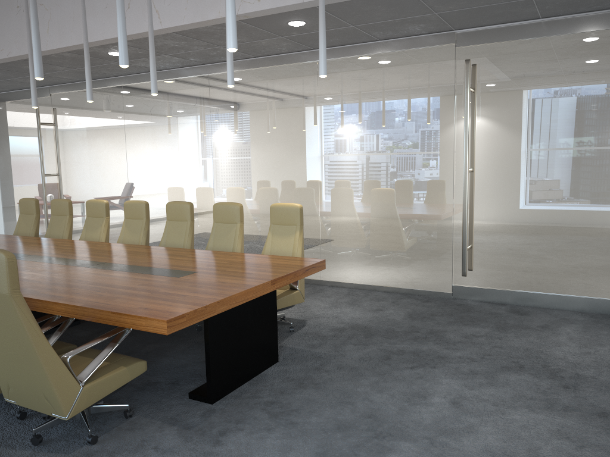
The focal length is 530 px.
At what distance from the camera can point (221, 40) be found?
273 inches

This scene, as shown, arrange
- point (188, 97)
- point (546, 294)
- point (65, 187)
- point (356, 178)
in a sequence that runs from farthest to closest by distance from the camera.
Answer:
point (65, 187) → point (188, 97) → point (356, 178) → point (546, 294)

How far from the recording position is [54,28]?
714 cm

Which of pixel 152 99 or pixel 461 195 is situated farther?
pixel 152 99

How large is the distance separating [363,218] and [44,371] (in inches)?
202

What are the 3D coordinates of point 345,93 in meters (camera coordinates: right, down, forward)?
(0.58, -1.94, 7.55)

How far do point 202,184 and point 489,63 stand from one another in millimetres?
4897

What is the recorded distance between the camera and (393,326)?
604 centimetres

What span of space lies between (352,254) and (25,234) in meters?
5.25

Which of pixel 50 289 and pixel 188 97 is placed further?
pixel 188 97

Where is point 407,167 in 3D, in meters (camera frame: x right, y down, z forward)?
(1.40, -0.84, 7.25)

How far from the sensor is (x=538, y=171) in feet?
21.3

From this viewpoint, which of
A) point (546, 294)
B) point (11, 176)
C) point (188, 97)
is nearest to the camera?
point (546, 294)

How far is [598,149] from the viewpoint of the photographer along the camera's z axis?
6160 mm

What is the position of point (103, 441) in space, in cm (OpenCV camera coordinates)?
(-140, 147, 366)

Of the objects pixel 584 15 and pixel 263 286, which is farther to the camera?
pixel 584 15

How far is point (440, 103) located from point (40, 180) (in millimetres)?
8437

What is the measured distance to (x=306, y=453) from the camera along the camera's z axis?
3.44 m

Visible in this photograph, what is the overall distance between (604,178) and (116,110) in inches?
316

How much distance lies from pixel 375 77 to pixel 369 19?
1.29 metres

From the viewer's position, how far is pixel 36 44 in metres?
4.38

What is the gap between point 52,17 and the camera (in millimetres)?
7129

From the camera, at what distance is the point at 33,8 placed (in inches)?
171
